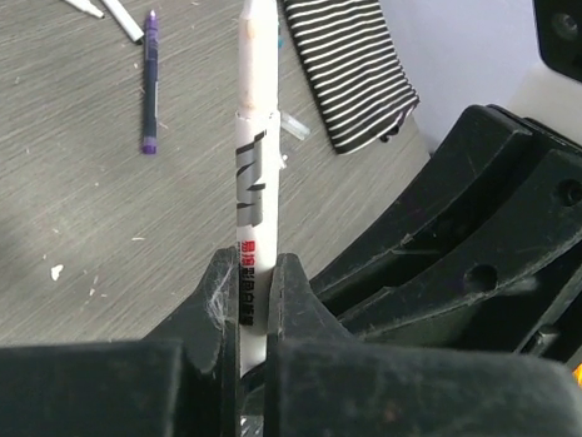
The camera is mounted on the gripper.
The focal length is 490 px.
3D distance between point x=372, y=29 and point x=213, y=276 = 58 cm
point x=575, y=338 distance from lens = 15 cm
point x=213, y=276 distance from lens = 12 cm
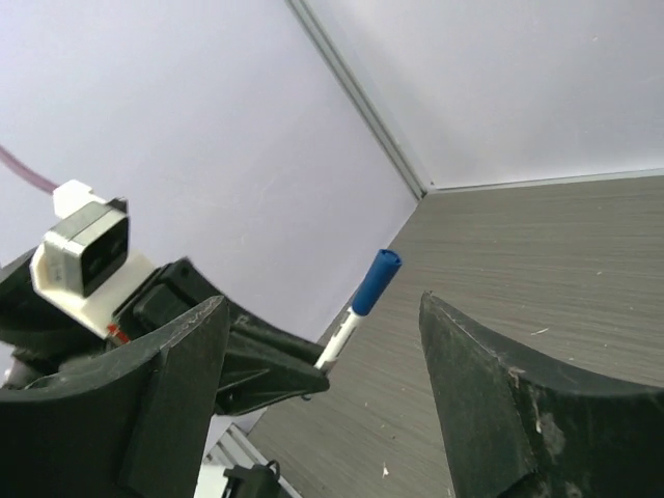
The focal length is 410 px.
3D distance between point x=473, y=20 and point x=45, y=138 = 72 cm
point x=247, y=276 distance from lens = 83 cm
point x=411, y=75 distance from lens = 83 cm
